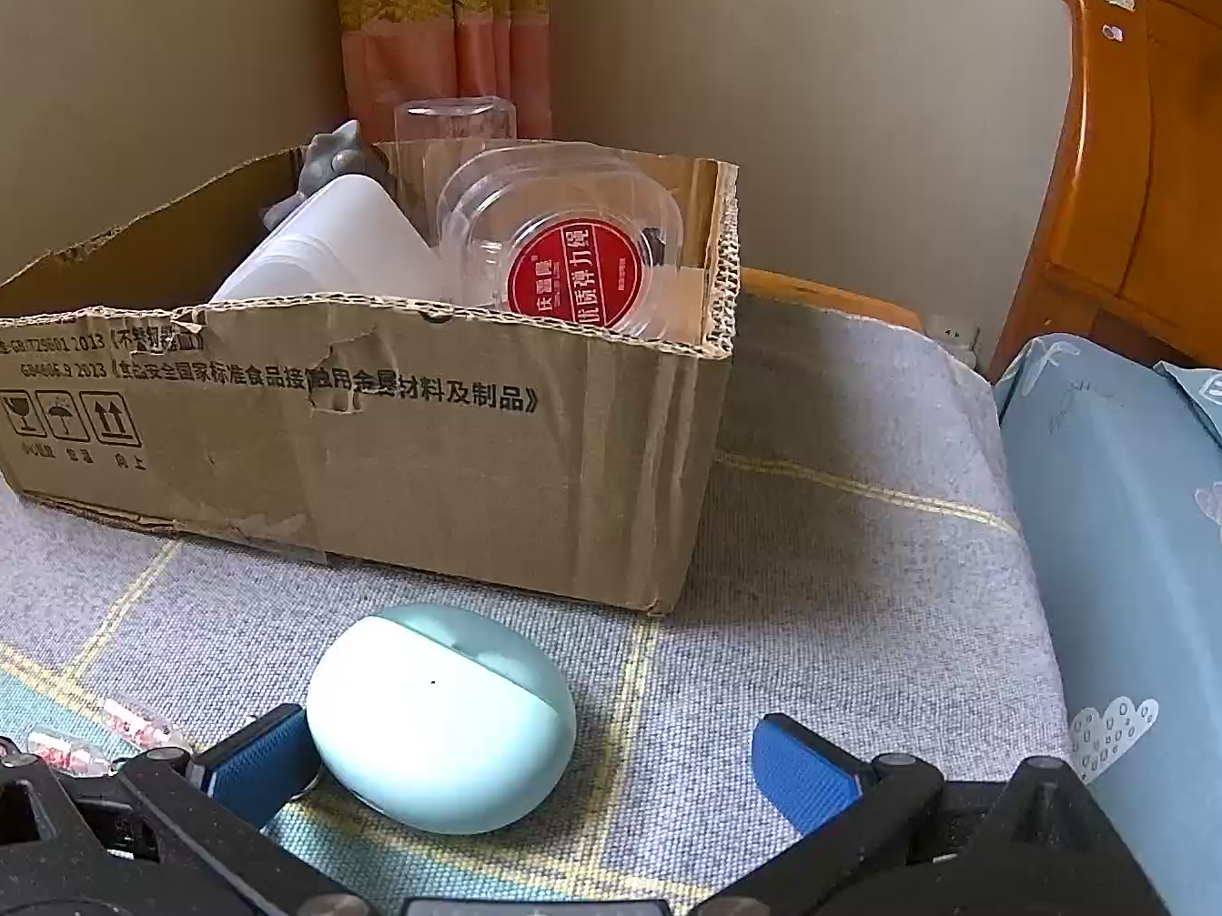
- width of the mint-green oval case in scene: 6 centimetres
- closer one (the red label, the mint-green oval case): the mint-green oval case
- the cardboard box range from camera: 15 centimetres
